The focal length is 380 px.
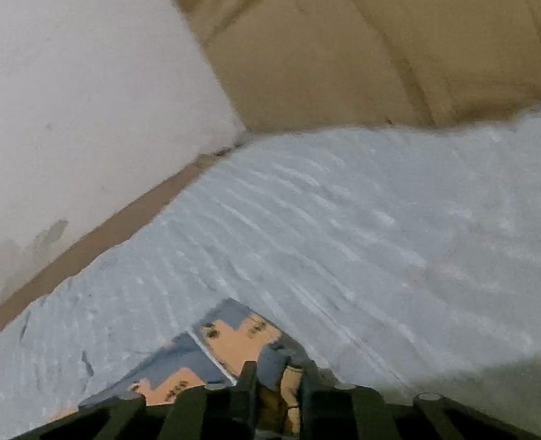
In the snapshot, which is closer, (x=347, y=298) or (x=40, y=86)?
(x=347, y=298)

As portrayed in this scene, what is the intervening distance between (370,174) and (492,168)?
12.1cm

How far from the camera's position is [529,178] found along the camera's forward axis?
177 millimetres

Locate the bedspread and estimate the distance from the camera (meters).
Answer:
(431, 241), 0.195 meters

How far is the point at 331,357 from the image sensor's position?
170 mm

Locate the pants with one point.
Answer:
[222,341]

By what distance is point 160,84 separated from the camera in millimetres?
1312

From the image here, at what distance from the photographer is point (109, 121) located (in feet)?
4.189

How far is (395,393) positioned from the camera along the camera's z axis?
0.441ft

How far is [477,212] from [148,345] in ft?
0.787

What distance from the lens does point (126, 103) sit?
1.285 meters

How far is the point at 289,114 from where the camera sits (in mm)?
1060

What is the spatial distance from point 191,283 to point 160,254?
0.361ft

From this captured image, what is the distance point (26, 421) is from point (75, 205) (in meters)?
1.168

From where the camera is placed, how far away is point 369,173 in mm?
319

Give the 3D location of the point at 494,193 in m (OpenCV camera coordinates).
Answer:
(0.122, -0.018, 0.189)

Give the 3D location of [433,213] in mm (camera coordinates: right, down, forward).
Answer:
(94, -6, 212)

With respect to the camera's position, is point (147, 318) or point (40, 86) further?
point (40, 86)

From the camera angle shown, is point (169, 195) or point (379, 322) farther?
point (169, 195)
